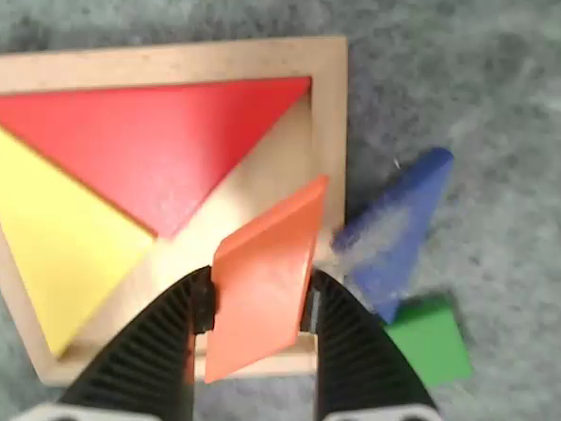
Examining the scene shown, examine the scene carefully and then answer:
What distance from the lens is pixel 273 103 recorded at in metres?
0.127

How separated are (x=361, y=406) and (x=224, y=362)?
0.197 feet

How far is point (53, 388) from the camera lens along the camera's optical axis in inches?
7.73

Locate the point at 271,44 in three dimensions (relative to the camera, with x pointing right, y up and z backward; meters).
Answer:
(-0.003, 0.046, -0.120)

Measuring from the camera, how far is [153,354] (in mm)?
92

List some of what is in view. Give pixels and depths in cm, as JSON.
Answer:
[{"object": "square wooden tray", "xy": [160, 59], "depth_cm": 12.1}, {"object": "big red wooden triangle", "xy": [151, 144], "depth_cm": 13.3}, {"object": "big yellow wooden triangle", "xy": [47, 244], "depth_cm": 15.0}]

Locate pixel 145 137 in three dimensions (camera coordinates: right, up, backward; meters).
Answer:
(-0.042, 0.023, -0.132)

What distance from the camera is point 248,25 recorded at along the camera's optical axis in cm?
12.8

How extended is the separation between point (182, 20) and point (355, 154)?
6.8cm

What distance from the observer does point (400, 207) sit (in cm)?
14.3

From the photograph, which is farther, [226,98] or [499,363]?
[499,363]

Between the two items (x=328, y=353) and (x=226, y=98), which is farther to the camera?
(x=226, y=98)

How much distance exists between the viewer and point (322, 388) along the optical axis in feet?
0.280

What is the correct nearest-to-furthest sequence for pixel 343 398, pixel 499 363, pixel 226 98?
pixel 343 398 → pixel 226 98 → pixel 499 363

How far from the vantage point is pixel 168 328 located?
0.100 m

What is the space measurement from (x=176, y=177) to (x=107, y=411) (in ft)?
0.254

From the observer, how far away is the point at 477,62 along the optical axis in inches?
5.18

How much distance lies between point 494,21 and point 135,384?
13.5cm
